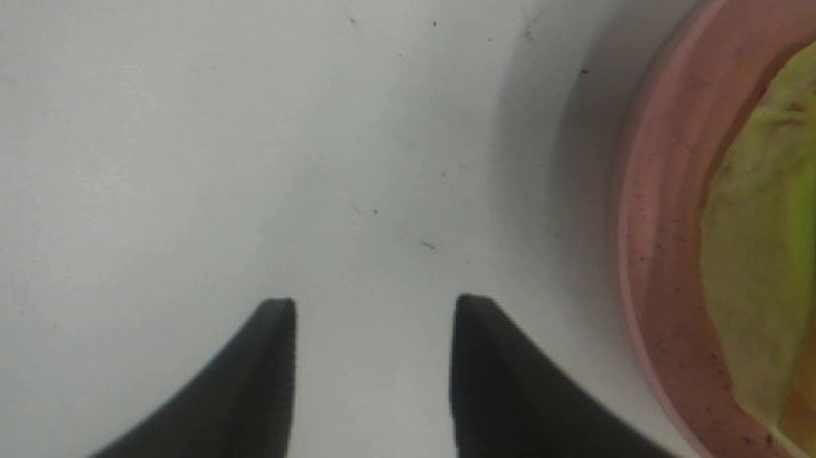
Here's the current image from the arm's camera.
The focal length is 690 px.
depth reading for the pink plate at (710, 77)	24.2 centimeters
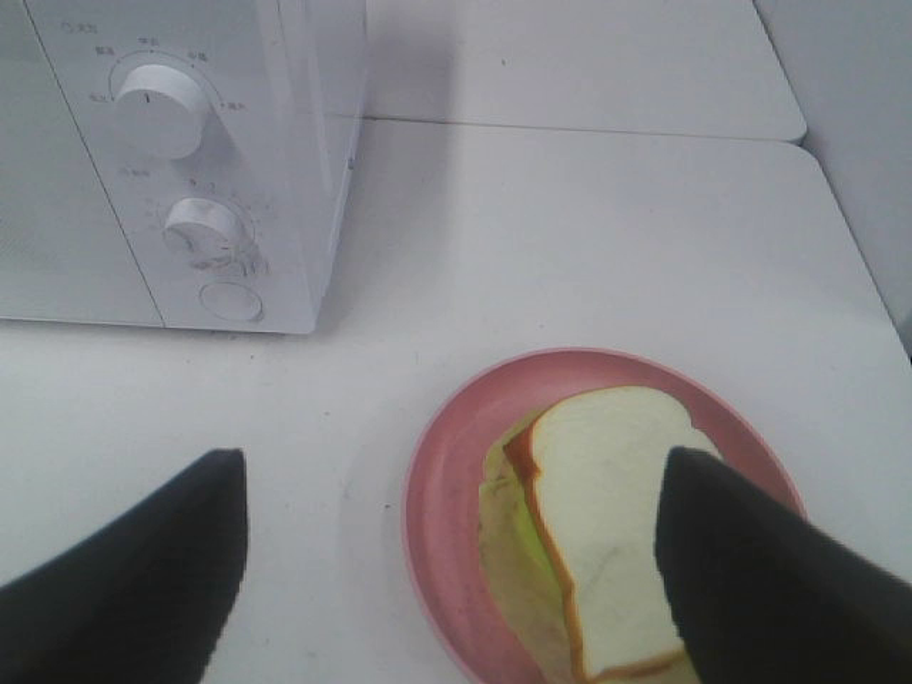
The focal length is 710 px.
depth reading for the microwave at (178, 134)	30.7 centimeters
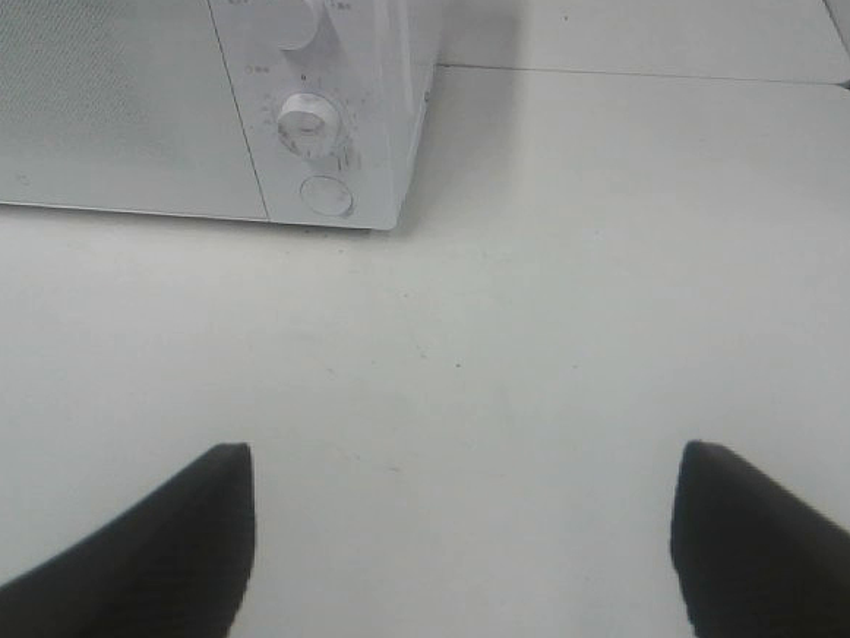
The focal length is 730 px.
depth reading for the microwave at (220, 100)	45.3 centimeters
